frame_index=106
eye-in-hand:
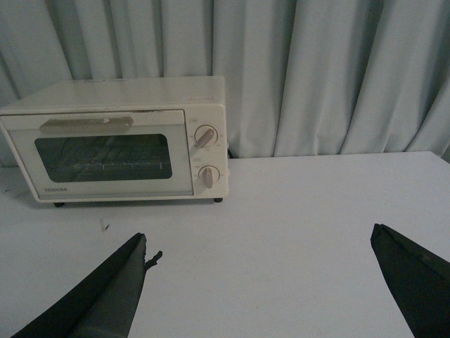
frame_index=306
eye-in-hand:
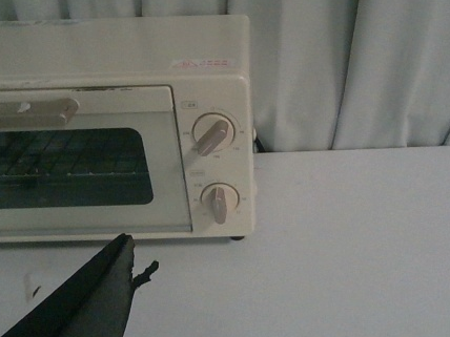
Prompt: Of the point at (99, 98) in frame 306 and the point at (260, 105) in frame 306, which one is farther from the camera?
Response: The point at (260, 105) in frame 306

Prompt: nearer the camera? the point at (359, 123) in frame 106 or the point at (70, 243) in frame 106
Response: The point at (70, 243) in frame 106

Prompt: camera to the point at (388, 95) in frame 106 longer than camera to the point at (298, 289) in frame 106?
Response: Yes

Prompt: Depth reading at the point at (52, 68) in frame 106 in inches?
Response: Approx. 20.1 inches

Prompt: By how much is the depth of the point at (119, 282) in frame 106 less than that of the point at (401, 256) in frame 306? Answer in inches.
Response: 13.9 inches

